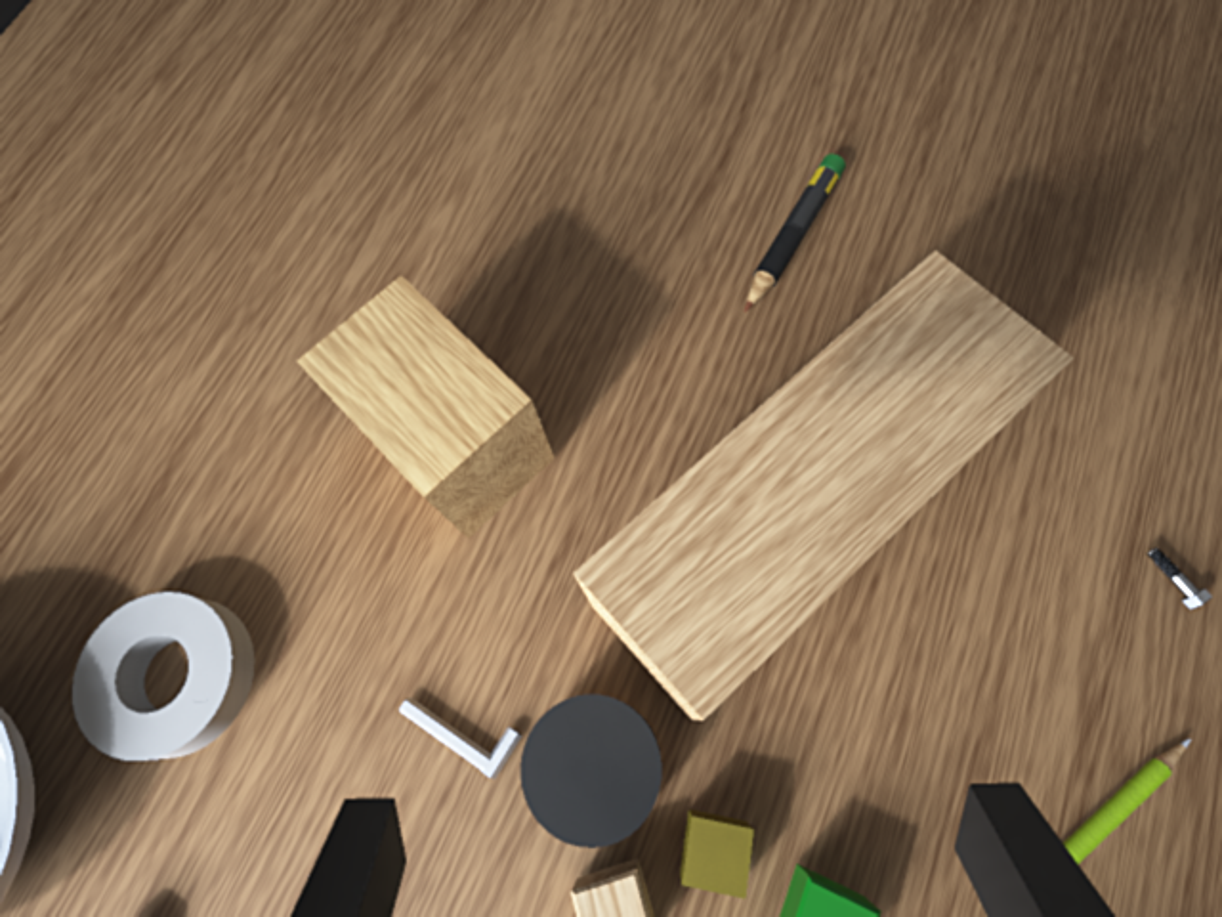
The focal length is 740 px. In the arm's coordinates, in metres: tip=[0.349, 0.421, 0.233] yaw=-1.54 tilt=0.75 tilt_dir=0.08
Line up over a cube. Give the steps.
Cube: at (613, 893)
Going straight down, the gripper lands at: (666, 757)
Error right in the image: about -0.021 m
Error up in the image: about -0.044 m
Image right, in the arm's axes = (cos(yaw), sin(yaw)) = (cos(-1.54), sin(-1.54)) = (0.031, -1.000)
Image up, in the arm's axes = (-sin(yaw), cos(yaw)) = (1.000, 0.031)
Move = error right * image right + error up * image up = -0.021 * (0.031, -1.000) + (-0.044) * (1.000, 0.031) = (-0.045, 0.020) m
Goal = tip + move = (0.349, 0.421) + (-0.045, 0.020) = (0.304, 0.441) m
Length of the move = sqrt((-0.045)^2 + 0.020^2) = 0.049 m
Lined up to begin with (within 0.02 m)? 0.049 >= 0.02, so no
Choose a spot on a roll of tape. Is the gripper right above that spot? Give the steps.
Roll of tape: at (126, 661)
Going straight down, the gripper lands at: (666, 757)
Error right in the image: about -0.231 m
Error up in the image: about 0.045 m
Image right, in the arm's axes = (cos(yaw), sin(yaw)) = (cos(-1.54), sin(-1.54)) = (0.031, -1.000)
Image up, in the arm's axes = (-sin(yaw), cos(yaw)) = (1.000, 0.031)
Move = error right * image right + error up * image up = -0.231 * (0.031, -1.000) + 0.045 * (1.000, 0.031) = (0.038, 0.232) m
Goal = tip + move = (0.349, 0.421) + (0.038, 0.232) = (0.387, 0.653) m
Length of the move = sqrt(0.038^2 + 0.232^2) = 0.235 m
Lined up (within 0.02 m)? 0.235 >= 0.02, so no
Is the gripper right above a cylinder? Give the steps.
Cylinder: at (590, 770)
Going straight down, the gripper lands at: (666, 757)
Error right in the image: about -0.029 m
Error up in the image: about -0.002 m
Image right, in the arm's axes = (cos(yaw), sin(yaw)) = (cos(-1.54), sin(-1.54)) = (0.031, -1.000)
Image up, in the arm's axes = (-sin(yaw), cos(yaw)) = (1.000, 0.031)
Move = error right * image right + error up * image up = -0.029 * (0.031, -1.000) + (-0.002) * (1.000, 0.031) = (-0.003, 0.029) m
Goal = tip + move = (0.349, 0.421) + (-0.003, 0.029) = (0.346, 0.450) m
Length of the move = sqrt((-0.003)^2 + 0.029^2) = 0.029 m
Lined up (within 0.02 m)? 0.029 >= 0.02, so no
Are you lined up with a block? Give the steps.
Block: at (716, 854)
Going straight down, the gripper lands at: (666, 757)
Error right in the image: about 0.017 m
Error up in the image: about -0.033 m
Image right, in the arm's axes = (cos(yaw), sin(yaw)) = (cos(-1.54), sin(-1.54)) = (0.031, -1.000)
Image up, in the arm's axes = (-sin(yaw), cos(yaw)) = (1.000, 0.031)
Move = error right * image right + error up * image up = 0.017 * (0.031, -1.000) + (-0.033) * (1.000, 0.031) = (-0.032, -0.018) m
Goal = tip + move = (0.349, 0.421) + (-0.032, -0.018) = (0.317, 0.403) m
Length of the move = sqrt((-0.032)^2 + (-0.018)^2) = 0.037 m
Lined up (within 0.02 m)? 0.037 >= 0.02, so no
